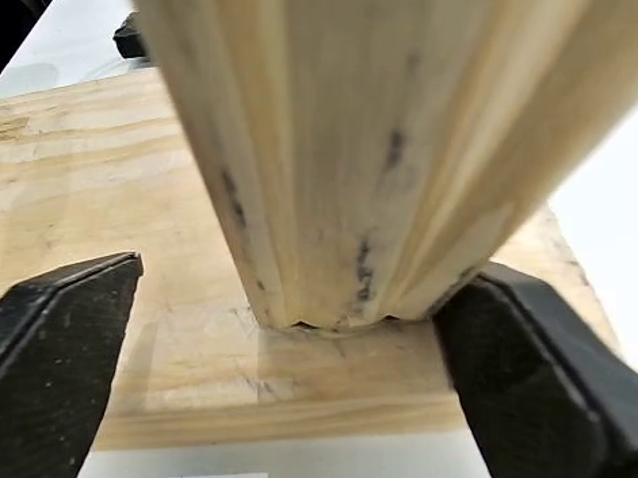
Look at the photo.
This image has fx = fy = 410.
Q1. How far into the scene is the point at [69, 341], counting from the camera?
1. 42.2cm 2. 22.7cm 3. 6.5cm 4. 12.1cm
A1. 3

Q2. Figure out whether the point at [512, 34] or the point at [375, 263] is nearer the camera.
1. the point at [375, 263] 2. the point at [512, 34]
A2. 2

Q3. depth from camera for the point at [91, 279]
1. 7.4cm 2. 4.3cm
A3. 1

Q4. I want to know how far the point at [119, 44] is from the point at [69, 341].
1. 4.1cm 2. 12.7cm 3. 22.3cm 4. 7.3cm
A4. 3

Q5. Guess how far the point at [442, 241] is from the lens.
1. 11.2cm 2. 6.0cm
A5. 2

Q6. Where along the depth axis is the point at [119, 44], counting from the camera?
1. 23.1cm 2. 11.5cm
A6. 1

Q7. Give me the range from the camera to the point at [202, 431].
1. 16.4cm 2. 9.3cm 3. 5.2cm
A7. 2

